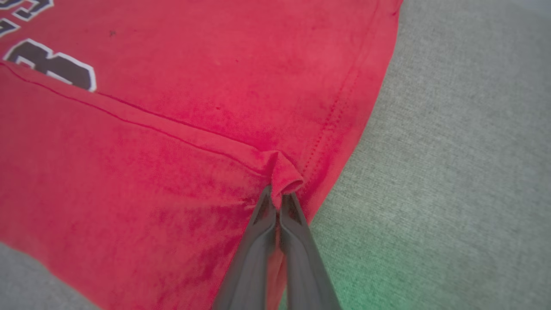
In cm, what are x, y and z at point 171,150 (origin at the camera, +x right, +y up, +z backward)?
(-5.1, 0.2, -10.5)

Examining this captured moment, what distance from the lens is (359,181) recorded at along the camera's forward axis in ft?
0.345

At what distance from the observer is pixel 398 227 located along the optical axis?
9.9 cm

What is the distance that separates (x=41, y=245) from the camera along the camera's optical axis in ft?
0.318

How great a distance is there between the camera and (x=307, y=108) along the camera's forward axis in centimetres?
11.3

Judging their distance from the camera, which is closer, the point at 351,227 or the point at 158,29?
the point at 351,227

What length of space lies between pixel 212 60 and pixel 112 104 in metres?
0.059

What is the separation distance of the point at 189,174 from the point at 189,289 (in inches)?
1.97

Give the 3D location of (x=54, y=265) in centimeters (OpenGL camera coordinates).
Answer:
(-10.5, -5.3, -9.6)

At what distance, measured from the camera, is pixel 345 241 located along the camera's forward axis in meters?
0.098

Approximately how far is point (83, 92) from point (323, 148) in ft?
0.446

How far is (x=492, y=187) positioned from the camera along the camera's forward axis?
10.5 centimetres

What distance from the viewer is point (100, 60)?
12.6cm

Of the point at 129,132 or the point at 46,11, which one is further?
the point at 46,11

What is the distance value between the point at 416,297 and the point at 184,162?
0.406 feet

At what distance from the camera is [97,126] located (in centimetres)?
10.9

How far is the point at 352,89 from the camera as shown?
11.6 cm

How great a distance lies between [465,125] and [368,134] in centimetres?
5.7

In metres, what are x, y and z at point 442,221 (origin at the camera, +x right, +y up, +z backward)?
(0.082, -0.032, -0.100)

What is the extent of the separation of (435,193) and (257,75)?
11.1cm
